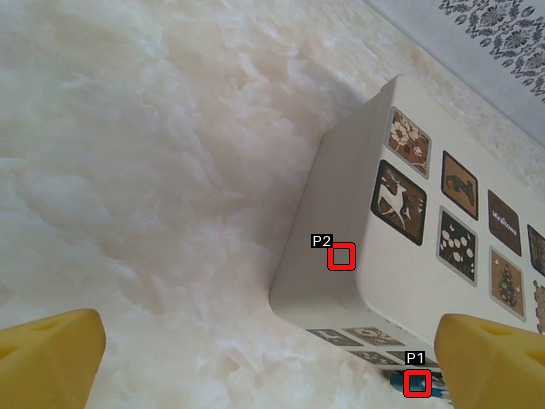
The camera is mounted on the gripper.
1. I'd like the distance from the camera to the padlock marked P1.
The camera is 22.3 centimeters from the padlock marked P1.
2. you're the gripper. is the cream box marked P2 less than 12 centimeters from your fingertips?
Yep.
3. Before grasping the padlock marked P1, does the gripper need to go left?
Nope.
